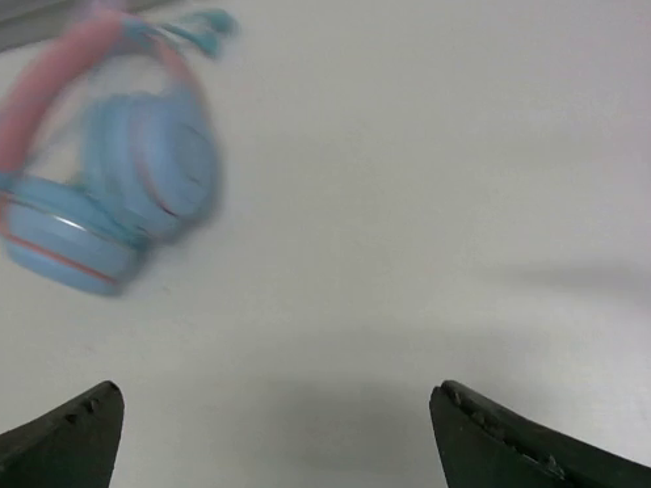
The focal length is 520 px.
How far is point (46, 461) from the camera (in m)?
0.100
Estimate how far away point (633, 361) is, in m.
0.240
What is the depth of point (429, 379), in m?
0.273
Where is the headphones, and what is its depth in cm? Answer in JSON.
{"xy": [85, 236], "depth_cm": 29.6}
